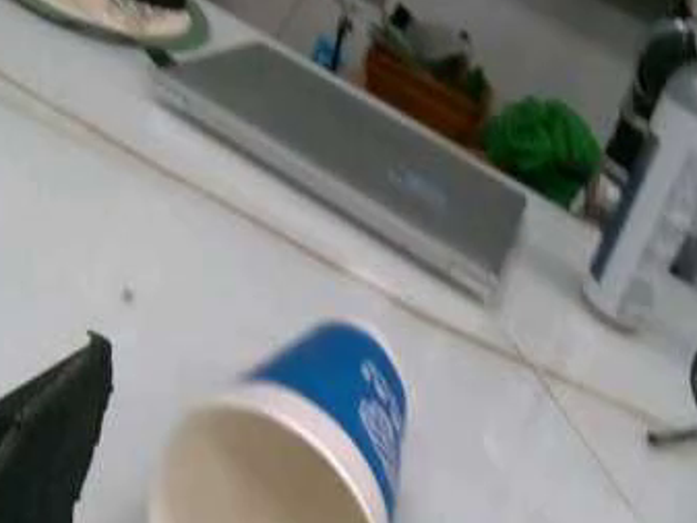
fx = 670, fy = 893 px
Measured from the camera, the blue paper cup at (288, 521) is 22.8 cm away.
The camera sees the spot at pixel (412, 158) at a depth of 62.0 cm.
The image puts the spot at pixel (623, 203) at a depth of 53.8 cm.
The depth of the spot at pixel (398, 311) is 45.7 cm.
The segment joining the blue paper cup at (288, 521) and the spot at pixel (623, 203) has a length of 40.2 cm.
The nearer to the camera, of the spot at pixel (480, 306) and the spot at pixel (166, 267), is the spot at pixel (166, 267).
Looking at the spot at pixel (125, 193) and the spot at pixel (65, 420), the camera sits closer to the spot at pixel (65, 420).
